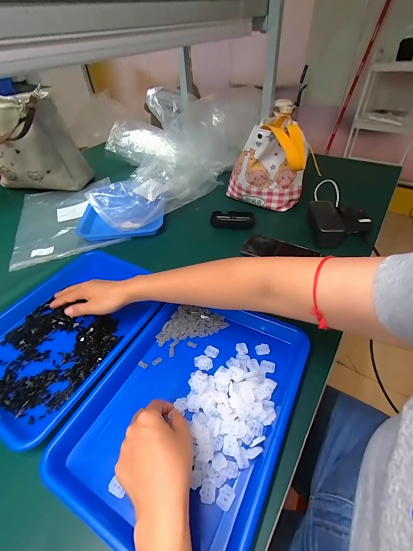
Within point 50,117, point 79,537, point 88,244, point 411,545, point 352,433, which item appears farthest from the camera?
point 50,117

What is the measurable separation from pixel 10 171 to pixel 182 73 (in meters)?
0.655

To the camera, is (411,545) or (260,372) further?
(260,372)

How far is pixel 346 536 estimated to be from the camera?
31.0 centimetres

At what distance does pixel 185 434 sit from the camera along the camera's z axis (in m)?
0.294

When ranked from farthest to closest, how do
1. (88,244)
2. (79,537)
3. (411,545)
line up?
1. (88,244)
2. (79,537)
3. (411,545)

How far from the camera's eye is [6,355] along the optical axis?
0.437 meters

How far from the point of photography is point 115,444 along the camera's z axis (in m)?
0.340

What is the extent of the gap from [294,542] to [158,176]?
86.9cm

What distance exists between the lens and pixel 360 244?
60.6 cm

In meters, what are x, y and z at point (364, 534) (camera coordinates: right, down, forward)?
(0.141, 0.230, 0.232)

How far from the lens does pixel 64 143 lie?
78.0 cm

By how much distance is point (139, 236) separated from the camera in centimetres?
65.6

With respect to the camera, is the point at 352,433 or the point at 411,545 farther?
the point at 352,433

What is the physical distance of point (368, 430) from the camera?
454 millimetres

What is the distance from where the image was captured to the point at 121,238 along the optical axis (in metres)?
0.655

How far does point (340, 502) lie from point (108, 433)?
0.312m

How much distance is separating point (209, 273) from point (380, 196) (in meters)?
1.134

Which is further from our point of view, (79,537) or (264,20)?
(264,20)

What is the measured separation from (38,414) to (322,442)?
1.521 feet

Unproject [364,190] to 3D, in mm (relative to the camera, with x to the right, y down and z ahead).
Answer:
(678, -366, 1121)

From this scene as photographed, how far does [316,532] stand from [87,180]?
100.8cm

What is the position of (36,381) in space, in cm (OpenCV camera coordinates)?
(-26.2, 16.2, 40.1)
